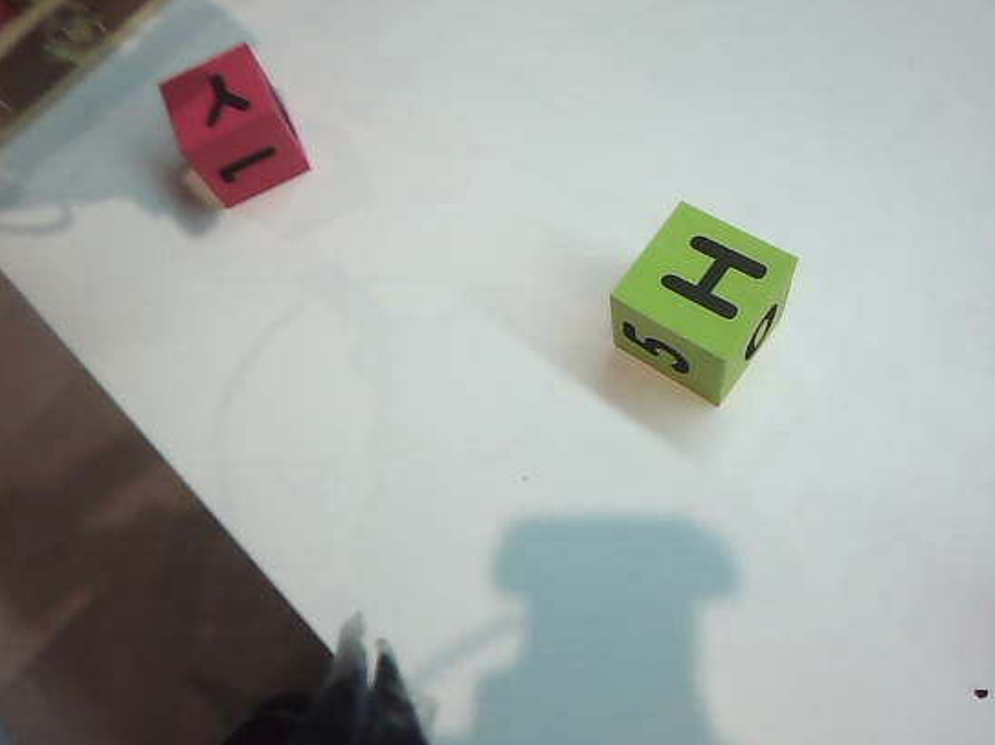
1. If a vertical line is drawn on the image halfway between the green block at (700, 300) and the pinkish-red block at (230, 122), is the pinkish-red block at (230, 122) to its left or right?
left
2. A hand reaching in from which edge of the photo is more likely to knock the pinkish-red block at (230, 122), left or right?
left
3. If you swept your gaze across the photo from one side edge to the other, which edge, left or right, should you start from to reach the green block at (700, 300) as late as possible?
left
